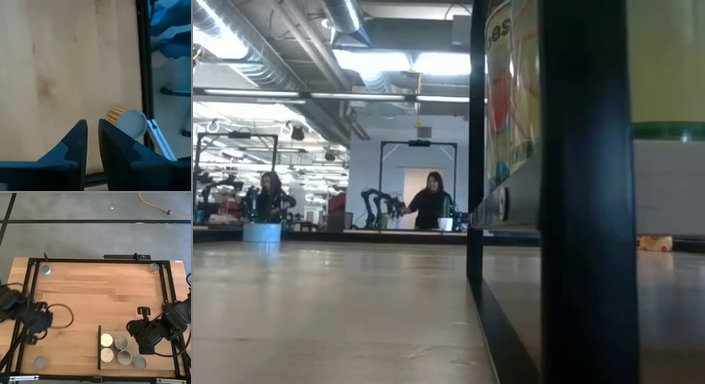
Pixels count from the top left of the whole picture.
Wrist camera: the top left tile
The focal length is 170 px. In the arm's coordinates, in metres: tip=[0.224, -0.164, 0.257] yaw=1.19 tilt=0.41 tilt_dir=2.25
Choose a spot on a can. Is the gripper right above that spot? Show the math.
Can: pixel (131, 122)
Where the gripper would land: (54, 106)
Error right in the image ≈ 0.145 m
Error up in the image ≈ -0.029 m
Image right, in the arm's axes = (cos(yaw), sin(yaw)) = (cos(1.19), sin(1.19)) = (0.372, 0.928)
Image up, in the arm's axes = (-sin(yaw), cos(yaw)) = (-0.928, 0.372)
Move = error right × image right + error up × image up = 0.145 × (0.372, 0.928) + (-0.029) × (-0.928, 0.372) = (0.081, 0.124) m
Target = tip + move = (0.224, -0.164) + (0.081, 0.124) = (0.305, -0.040) m
Distance to move = √(0.081² + 0.124²) = 0.148 m
Lined up (within 0.02 m)? 0.148 ≥ 0.02, so no
